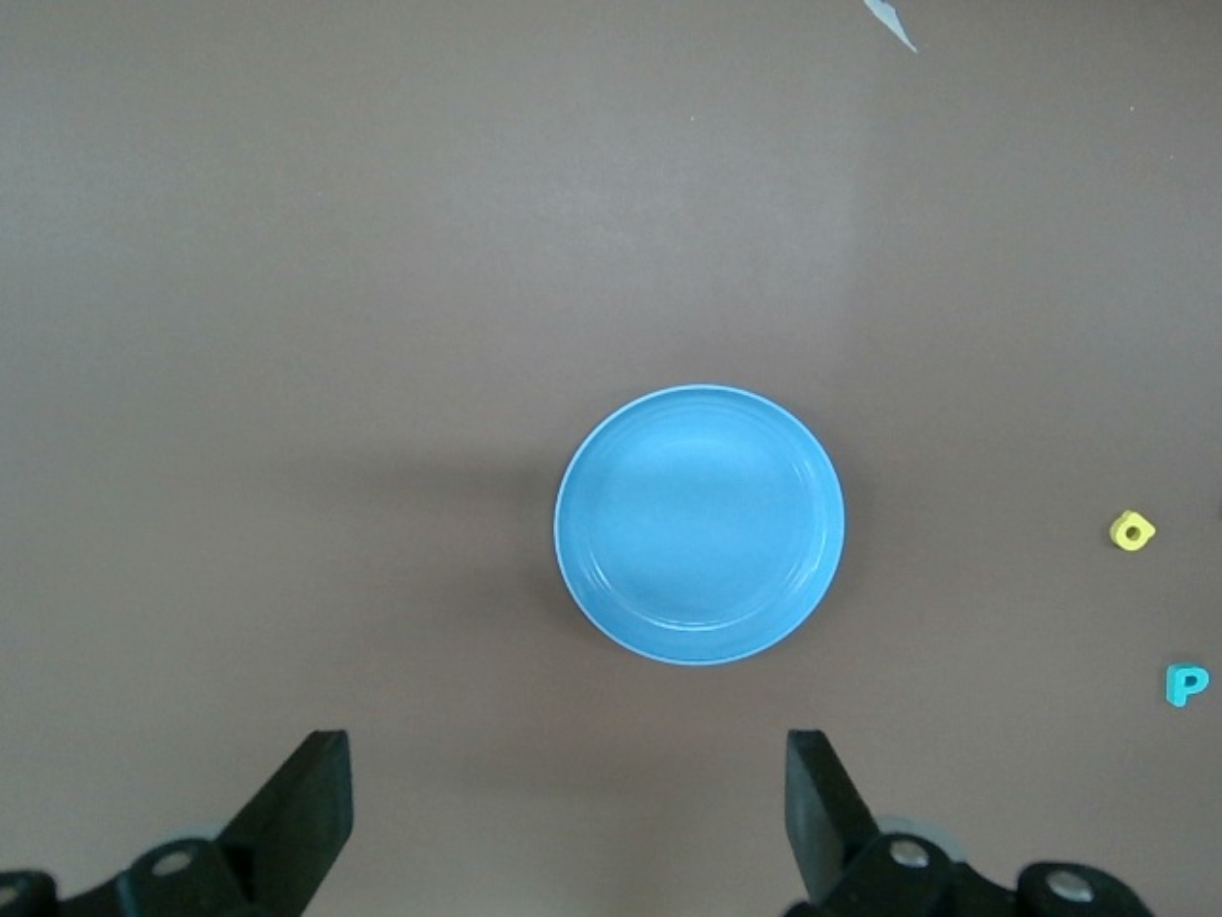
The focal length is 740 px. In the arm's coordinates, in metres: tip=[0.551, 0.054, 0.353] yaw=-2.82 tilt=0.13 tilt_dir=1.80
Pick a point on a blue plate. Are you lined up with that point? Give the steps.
Blue plate: pixel (697, 505)
Where the gripper would land: (607, 448)
Gap right in the picture ≈ 0.061 m
Gap up in the picture ≈ -0.044 m
Picture right, in the arm's axes = (cos(yaw), sin(yaw)) = (cos(-2.82), sin(-2.82)) = (-0.949, -0.316)
Picture up, in the arm's axes = (-sin(yaw), cos(yaw)) = (0.316, -0.949)
Move = gap right × picture right + gap up × picture up = 0.061 × (-0.949, -0.316) + (-0.044) × (0.316, -0.949) = (-0.072, 0.022) m
New position = tip + move = (0.551, 0.054) + (-0.072, 0.022) = (0.479, 0.076) m
Distance to move = √((-0.072)² + 0.022²) = 0.075 m
Lined up (within 0.02 m)? 0.075 ≥ 0.02, so no
